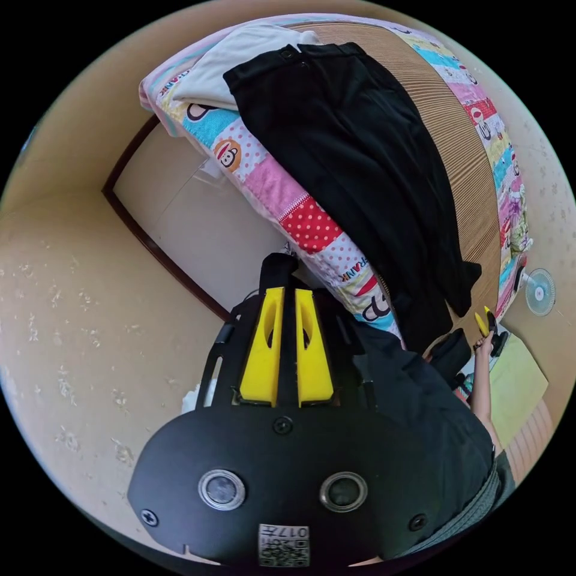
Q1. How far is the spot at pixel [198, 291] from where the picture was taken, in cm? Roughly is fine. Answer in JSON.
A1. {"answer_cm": 133}

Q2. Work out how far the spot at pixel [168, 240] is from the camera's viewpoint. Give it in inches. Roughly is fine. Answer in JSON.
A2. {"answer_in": 47}

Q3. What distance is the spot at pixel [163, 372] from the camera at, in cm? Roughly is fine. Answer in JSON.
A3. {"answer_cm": 68}

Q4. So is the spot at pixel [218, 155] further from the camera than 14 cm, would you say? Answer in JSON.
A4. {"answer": true}

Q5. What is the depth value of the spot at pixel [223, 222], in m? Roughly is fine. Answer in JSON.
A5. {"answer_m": 1.16}

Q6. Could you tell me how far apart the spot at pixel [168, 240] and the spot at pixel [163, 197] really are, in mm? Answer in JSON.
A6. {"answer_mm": 376}

